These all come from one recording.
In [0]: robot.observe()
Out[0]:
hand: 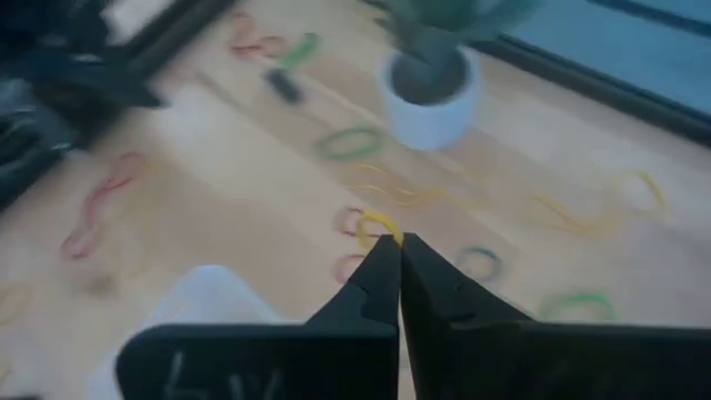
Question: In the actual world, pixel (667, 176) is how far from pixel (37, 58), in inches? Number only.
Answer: 21.3

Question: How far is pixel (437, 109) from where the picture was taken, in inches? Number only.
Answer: 13.3

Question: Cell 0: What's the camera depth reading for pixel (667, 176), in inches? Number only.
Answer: 14.0

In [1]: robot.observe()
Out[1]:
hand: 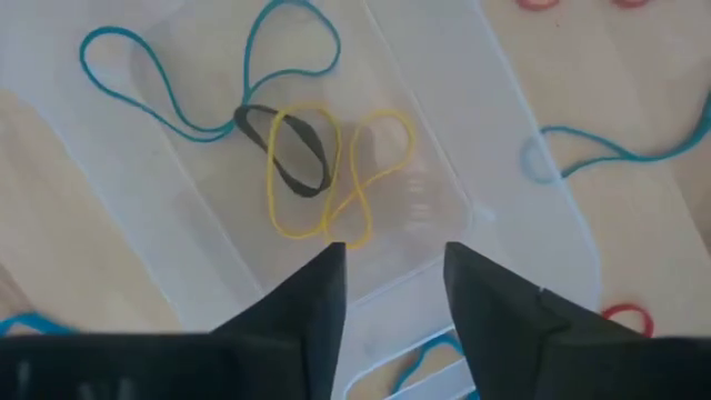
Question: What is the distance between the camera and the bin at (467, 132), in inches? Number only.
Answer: 7.1

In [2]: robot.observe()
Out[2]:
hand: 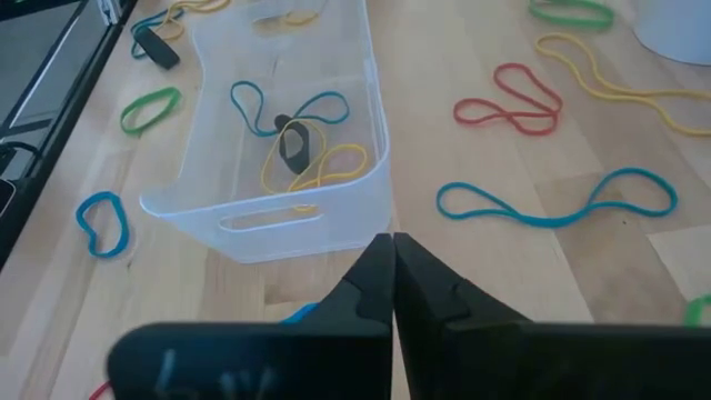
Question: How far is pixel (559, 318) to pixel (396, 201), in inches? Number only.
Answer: 4.7

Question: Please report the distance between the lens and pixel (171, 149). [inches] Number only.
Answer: 13.2

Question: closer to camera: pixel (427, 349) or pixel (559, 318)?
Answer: pixel (427, 349)

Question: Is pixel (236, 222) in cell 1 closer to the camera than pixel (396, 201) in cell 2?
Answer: yep

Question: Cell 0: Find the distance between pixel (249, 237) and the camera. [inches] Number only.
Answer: 15.3

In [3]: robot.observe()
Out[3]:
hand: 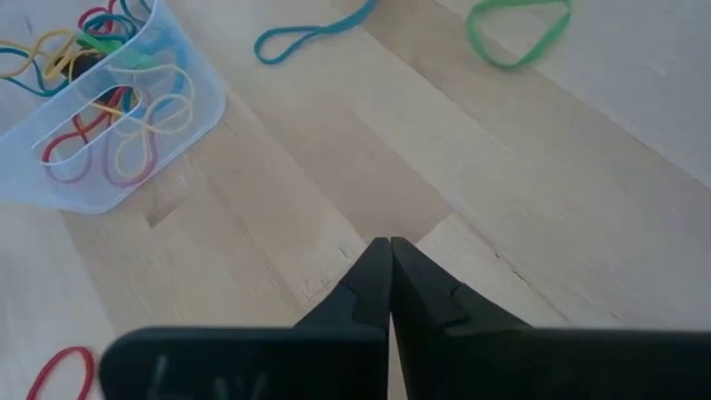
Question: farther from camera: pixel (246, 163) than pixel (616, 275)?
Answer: yep

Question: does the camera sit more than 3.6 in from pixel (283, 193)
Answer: yep

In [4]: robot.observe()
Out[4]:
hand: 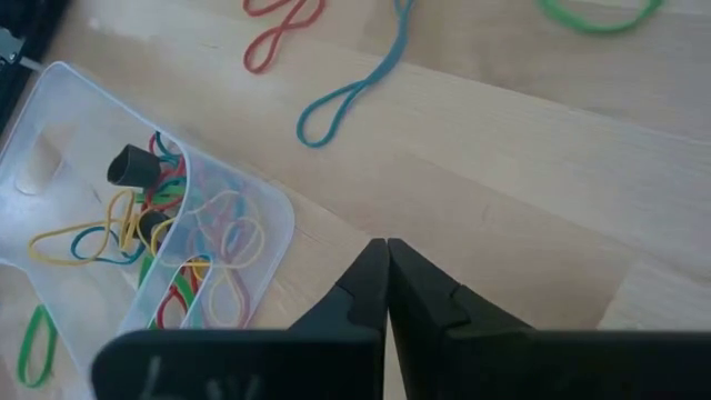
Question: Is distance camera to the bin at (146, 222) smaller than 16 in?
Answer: yep

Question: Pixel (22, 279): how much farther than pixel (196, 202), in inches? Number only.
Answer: 4.6

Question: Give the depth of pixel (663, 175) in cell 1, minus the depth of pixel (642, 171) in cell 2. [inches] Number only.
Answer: -1.7

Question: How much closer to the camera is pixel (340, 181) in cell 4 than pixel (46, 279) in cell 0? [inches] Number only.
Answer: 7.8

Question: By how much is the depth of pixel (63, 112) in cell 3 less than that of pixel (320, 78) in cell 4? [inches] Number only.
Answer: 2.5

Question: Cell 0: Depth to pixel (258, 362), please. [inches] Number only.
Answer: 1.4

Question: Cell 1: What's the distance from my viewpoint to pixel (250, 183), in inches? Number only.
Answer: 7.2

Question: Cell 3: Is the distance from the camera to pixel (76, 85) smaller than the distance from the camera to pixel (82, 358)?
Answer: yep

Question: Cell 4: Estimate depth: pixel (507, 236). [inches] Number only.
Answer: 6.2

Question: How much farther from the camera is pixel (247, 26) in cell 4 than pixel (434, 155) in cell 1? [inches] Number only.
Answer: 3.8

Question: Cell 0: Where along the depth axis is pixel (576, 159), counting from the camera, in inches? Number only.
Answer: 14.8

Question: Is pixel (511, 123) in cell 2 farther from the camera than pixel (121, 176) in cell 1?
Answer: yep

